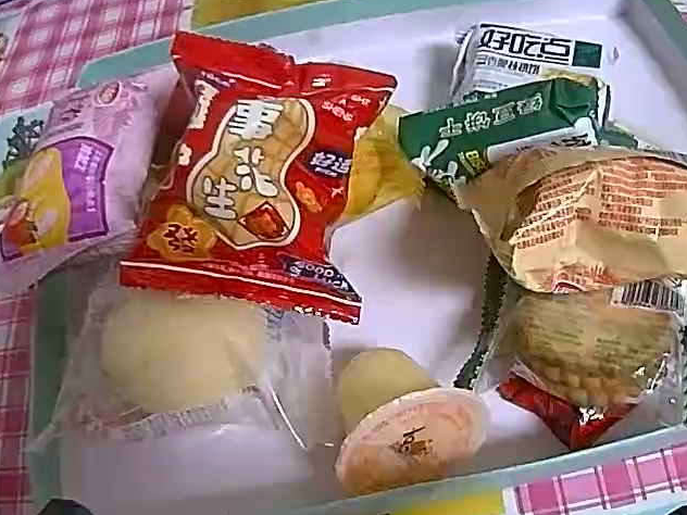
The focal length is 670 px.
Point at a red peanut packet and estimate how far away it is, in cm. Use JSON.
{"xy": [258, 180], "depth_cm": 18.2}
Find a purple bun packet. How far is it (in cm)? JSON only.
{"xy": [73, 186], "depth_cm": 20.7}
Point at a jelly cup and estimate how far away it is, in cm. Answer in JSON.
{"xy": [410, 430], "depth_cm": 18.5}
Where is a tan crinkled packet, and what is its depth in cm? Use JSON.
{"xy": [633, 218], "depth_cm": 18.1}
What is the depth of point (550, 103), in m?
0.211
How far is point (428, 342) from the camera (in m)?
0.234
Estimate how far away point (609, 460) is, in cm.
19.2
